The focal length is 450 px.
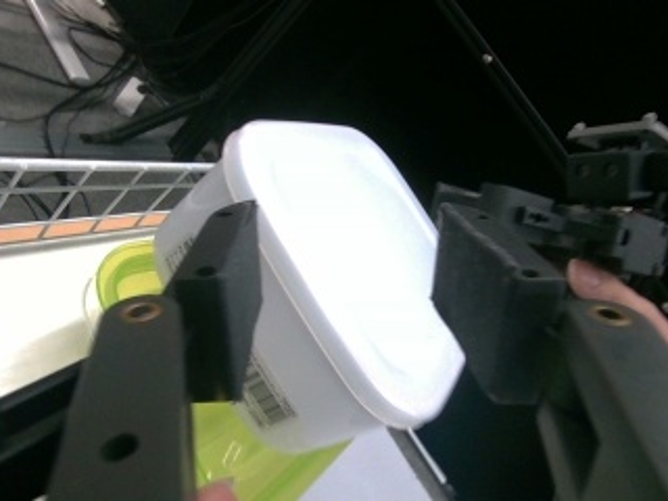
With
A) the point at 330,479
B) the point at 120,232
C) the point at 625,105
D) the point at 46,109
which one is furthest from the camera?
the point at 46,109

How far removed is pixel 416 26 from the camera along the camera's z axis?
127.3 cm

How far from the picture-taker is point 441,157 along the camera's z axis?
136.2cm

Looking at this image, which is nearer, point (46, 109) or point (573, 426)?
point (573, 426)

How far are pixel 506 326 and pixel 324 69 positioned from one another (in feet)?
4.68

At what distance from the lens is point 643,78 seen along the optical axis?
3.631 feet

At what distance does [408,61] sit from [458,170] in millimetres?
346

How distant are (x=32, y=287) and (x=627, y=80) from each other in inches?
52.64

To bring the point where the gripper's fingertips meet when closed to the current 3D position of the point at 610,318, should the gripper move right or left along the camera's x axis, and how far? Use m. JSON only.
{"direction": "right", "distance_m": 0.044}

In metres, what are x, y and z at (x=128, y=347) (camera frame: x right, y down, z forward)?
(-0.029, 0.014, 0.063)

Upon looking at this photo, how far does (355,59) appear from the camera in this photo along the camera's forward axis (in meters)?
1.35

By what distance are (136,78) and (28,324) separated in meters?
1.76

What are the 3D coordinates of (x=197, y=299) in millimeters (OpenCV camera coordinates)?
(-23, 8, 77)

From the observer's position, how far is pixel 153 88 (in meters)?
1.69

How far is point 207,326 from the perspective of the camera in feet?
0.26

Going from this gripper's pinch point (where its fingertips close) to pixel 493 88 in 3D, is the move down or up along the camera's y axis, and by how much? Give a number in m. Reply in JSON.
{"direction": "up", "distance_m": 0.442}

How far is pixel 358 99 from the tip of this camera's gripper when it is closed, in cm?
136.2

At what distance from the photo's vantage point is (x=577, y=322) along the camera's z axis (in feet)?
0.24

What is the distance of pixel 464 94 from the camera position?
1291 mm

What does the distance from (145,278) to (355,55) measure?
1319 mm

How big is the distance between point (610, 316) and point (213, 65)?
1.66m

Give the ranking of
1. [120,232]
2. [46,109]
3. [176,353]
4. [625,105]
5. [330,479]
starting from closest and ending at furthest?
[176,353], [120,232], [330,479], [625,105], [46,109]

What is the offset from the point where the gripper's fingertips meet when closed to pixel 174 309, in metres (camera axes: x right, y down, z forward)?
(-0.027, 0.014, -0.035)

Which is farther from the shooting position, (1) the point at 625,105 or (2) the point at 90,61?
(2) the point at 90,61

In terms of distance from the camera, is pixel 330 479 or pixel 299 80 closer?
pixel 330 479

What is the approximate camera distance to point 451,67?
128.1 centimetres

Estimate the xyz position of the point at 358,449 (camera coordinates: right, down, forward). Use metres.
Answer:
(0.030, 0.253, 0.574)
